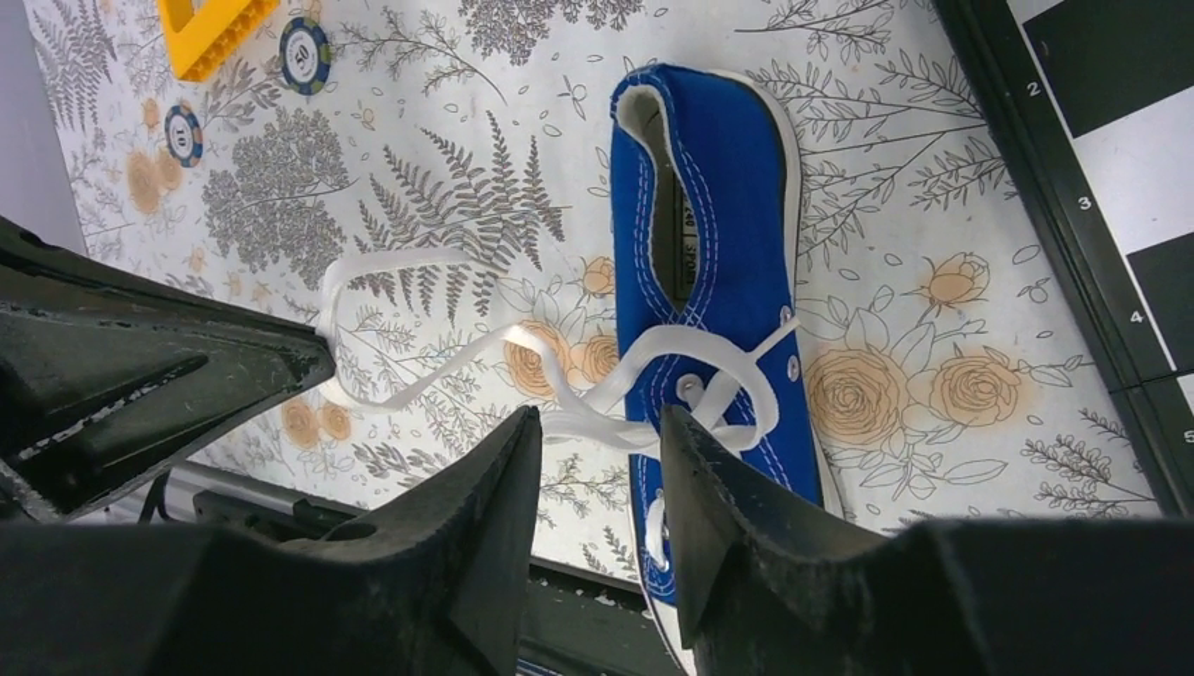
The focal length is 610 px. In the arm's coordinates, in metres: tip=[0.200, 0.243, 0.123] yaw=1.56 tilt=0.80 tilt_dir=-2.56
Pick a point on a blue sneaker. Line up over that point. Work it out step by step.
Blue sneaker: at (703, 154)
Going straight down, the gripper lands at: (682, 369)
Gap right in the picture: about 0.004 m
Gap up in the picture: about 0.065 m
Picture right, in the arm's axes = (cos(yaw), sin(yaw)) = (cos(1.56), sin(1.56)) = (0.011, 1.000)
Picture up, in the arm's axes = (-sin(yaw), cos(yaw)) = (-1.000, 0.011)
Move = gap right * picture right + gap up * picture up = 0.004 * (0.011, 1.000) + 0.065 * (-1.000, 0.011) = (-0.065, 0.005) m
Goal = tip + move = (0.200, 0.243) + (-0.065, 0.005) = (0.135, 0.248) m
Length of the move = sqrt((-0.065)^2 + 0.005^2) = 0.065 m
Lined up before the move (within 0.02 m)? 0.065 >= 0.02, so no
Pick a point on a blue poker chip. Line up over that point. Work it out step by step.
Blue poker chip: at (185, 133)
Going straight down, the gripper lands at: (682, 369)
Gap right in the picture: about -0.383 m
Gap up in the picture: about 0.099 m
Picture right, in the arm's axes = (cos(yaw), sin(yaw)) = (cos(1.56), sin(1.56)) = (0.011, 1.000)
Picture up, in the arm's axes = (-sin(yaw), cos(yaw)) = (-1.000, 0.011)
Move = gap right * picture right + gap up * picture up = -0.383 * (0.011, 1.000) + 0.099 * (-1.000, 0.011) = (-0.103, -0.382) m
Goal = tip + move = (0.200, 0.243) + (-0.103, -0.382) = (0.097, -0.139) m
Length of the move = sqrt((-0.103)^2 + (-0.382)^2) = 0.396 m
Lined up before the move (within 0.02 m)? 0.396 >= 0.02, so no
